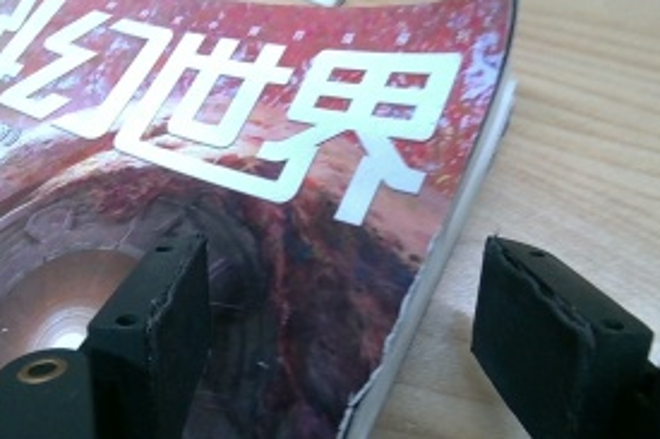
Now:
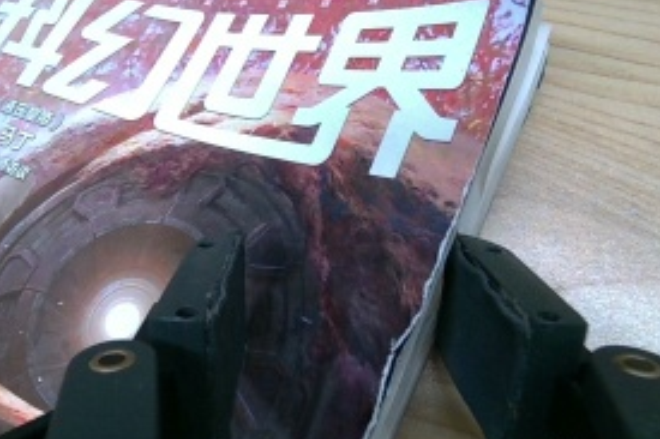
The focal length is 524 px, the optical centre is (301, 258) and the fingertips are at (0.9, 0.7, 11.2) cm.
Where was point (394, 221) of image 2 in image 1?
[358, 270]
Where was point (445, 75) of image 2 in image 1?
[415, 126]
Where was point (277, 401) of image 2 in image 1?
out of view
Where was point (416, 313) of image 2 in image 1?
[376, 367]
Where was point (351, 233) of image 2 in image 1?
[313, 278]
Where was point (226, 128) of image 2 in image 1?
[189, 154]
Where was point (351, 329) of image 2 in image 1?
[309, 379]
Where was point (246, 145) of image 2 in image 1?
[208, 174]
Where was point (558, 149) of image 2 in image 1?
[517, 199]
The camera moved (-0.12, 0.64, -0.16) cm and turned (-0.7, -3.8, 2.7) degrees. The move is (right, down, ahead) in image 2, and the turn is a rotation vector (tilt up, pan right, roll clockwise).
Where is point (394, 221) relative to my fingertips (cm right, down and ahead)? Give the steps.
In image 1: (358, 270)
Lens distortion: small
With the camera's turn undone = (358, 270) rotated by (0.7, 3.8, -2.7) degrees = (394, 260)
Parallax in y = 260 - 221 = 39 px
Pixels from centre = 260 - 258 = 2 px
Depth = (focal length * move down - pixels from centre * move ahead) / parallax = (524 * 0.64 - 2 * (-0.16)) / 39 = (335.36 - (-0.32)) / 39 = 335.68 / 39 = 8.6 cm
Right of the camera = (x - centre x) * depth / focal length = (394 - 301) * 8.6 / 524 = 1.5 cm
Down from the camera = (y - centre y) * depth / focal length = (221 - 258) * 8.6 / 524 = -0.6 cm
From the fingertips = (right, down, depth) - fingertips = (1.5, -0.6, 8.6) - (0.9, 0.7, 11.2) = (0.6, -1.3, -2.6) cm
If I closed now, would that point be between the fingertips? no
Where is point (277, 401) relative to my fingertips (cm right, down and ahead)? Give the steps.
In image 1: out of view, so can't triangulate
Depth ~ 8.6 cm
Right of the camera = (x - centre x) * depth / focal length = (277 - 301) * 8.6 / 524 = -0.4 cm
Down from the camera = (y - centre y) * depth / focal length = (401 - 258) * 8.6 / 524 = 2.3 cm
From the fingertips = (right, down, depth) - fingertips = (-0.4, 2.3, 8.6) - (0.9, 0.7, 11.2) = (-1.3, 1.6, -2.6) cm
If I closed now, would that point be between the fingertips? maybe
